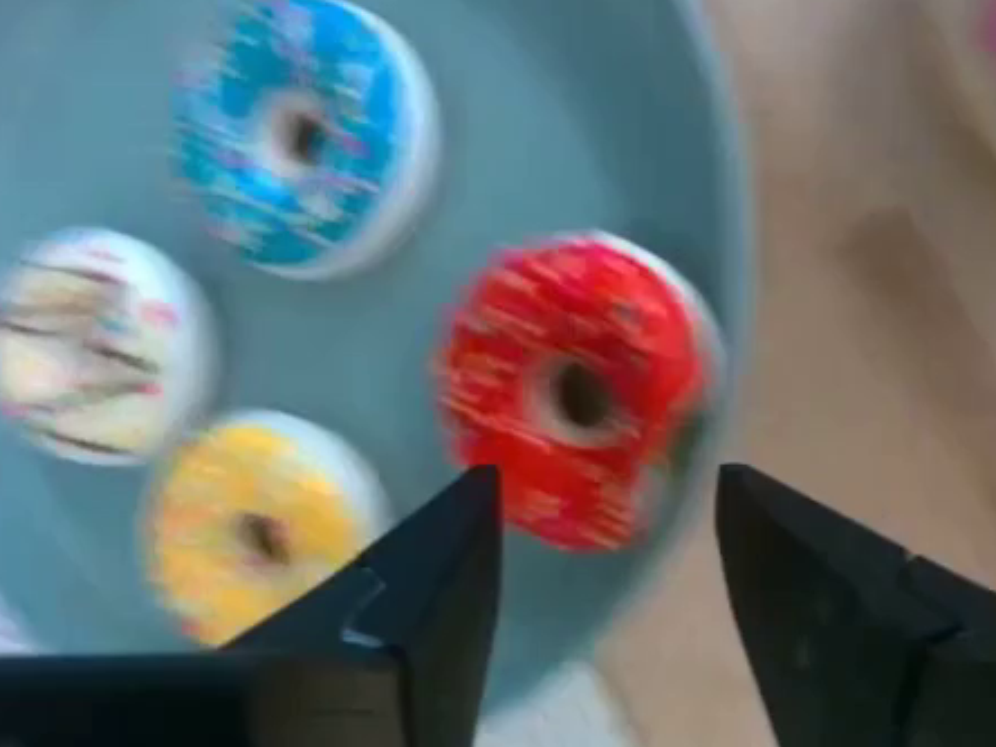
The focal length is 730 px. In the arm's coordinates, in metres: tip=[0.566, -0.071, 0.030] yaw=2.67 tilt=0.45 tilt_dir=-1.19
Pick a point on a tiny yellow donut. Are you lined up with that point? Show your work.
Tiny yellow donut: at (268, 503)
Going straight down, the gripper lands at: (628, 504)
Error right in the image ≈ -0.065 m
Error up in the image ≈ -0.005 m
Image right, in the arm's axes = (cos(yaw), sin(yaw)) = (cos(2.67), sin(2.67)) = (-0.891, 0.454)
Image up, in the arm's axes = (-sin(yaw), cos(yaw)) = (-0.454, -0.891)
Move = error right × image right + error up × image up = -0.065 × (-0.891, 0.454) + (-0.005) × (-0.454, -0.891) = (0.060, -0.025) m
New position = tip + move = (0.566, -0.071) + (0.060, -0.025) = (0.626, -0.096) m
Distance to move = √(0.060² + (-0.025)²) = 0.065 m
Lined up (within 0.02 m)? 0.065 ≥ 0.02, so no
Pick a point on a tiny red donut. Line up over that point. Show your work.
Tiny red donut: at (582, 328)
Going straight down, the gripper lands at: (628, 504)
Error right in the image ≈ -0.007 m
Error up in the image ≈ 0.027 m
Image right, in the arm's axes = (cos(yaw), sin(yaw)) = (cos(2.67), sin(2.67)) = (-0.891, 0.454)
Image up, in the arm's axes = (-sin(yaw), cos(yaw)) = (-0.454, -0.891)
Move = error right × image right + error up × image up = -0.007 × (-0.891, 0.454) + 0.027 × (-0.454, -0.891) = (-0.006, -0.027) m
New position = tip + move = (0.566, -0.071) + (-0.006, -0.027) = (0.560, -0.098) m
Distance to move = √((-0.006)² + (-0.027)²) = 0.028 m
Lined up before the move (within 0.02 m)? 0.028 ≥ 0.02, so no
